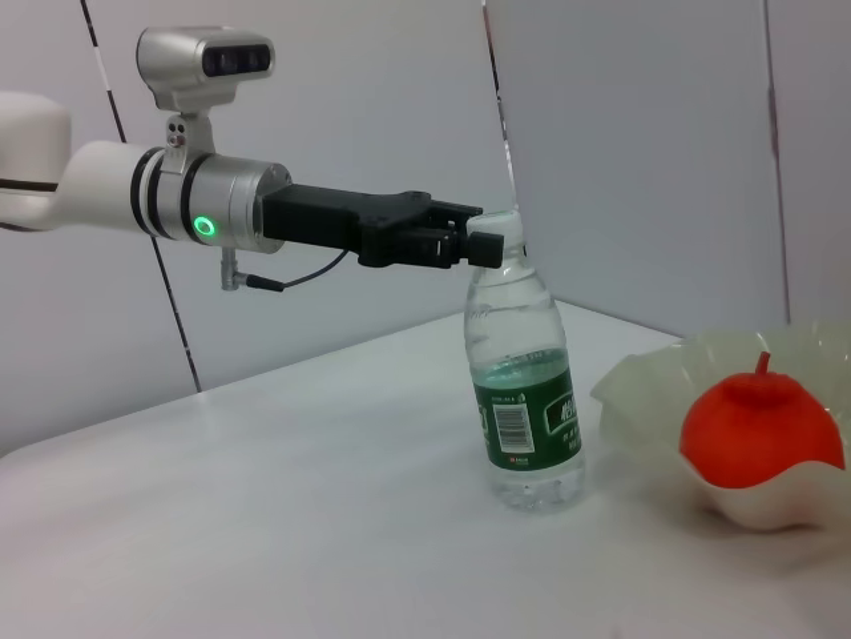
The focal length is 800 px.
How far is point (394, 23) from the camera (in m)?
0.861
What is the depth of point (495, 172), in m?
0.942
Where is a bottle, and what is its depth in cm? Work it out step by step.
Location: (515, 340)
Edge pixels: (493, 213), (544, 508)
Span in pixels = sqrt((544 - 493)^2 + (508 - 213)^2) = 299 px
Actual span ≈ 18.2 cm
Depth = focal length * actual span / span in pixels = 800 * 18.2 / 299 = 48.7 cm
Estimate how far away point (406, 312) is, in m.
0.939
